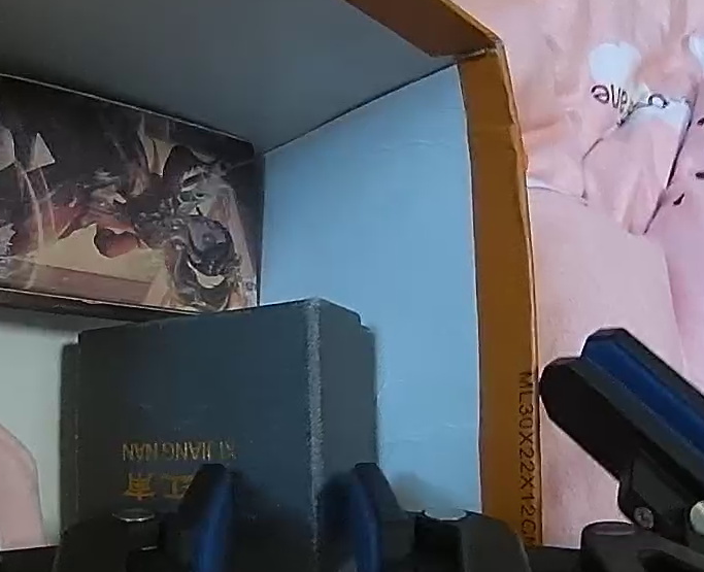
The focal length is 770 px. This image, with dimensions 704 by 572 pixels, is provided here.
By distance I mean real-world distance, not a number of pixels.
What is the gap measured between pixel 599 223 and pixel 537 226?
4.1cm

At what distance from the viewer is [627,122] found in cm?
52.8

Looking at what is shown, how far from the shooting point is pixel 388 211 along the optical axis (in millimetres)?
205

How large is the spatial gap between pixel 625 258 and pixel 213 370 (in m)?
0.21

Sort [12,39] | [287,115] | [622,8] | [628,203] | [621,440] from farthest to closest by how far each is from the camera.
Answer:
[622,8], [628,203], [287,115], [12,39], [621,440]

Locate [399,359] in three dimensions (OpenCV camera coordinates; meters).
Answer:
(0.012, 0.018, 0.193)

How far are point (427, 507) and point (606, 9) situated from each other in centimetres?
50.8

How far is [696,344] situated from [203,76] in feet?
0.96

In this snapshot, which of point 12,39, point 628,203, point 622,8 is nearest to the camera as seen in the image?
point 12,39

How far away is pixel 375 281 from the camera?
0.20 meters

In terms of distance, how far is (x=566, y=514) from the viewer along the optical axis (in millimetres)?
218

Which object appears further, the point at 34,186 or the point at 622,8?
the point at 622,8

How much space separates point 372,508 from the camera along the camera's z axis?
0.413ft

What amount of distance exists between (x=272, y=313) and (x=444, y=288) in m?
0.04

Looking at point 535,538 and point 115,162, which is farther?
point 115,162

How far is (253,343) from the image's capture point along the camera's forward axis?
17.0cm

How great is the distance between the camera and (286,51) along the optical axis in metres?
0.19

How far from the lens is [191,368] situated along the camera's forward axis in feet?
0.57

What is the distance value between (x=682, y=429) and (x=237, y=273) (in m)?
0.13

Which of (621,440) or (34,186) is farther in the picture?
(34,186)

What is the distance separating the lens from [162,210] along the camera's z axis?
211mm

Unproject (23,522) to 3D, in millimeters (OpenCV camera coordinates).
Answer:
(-68, 49, 144)

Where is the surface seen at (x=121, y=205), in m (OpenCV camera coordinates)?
(-0.062, -0.022, 0.202)
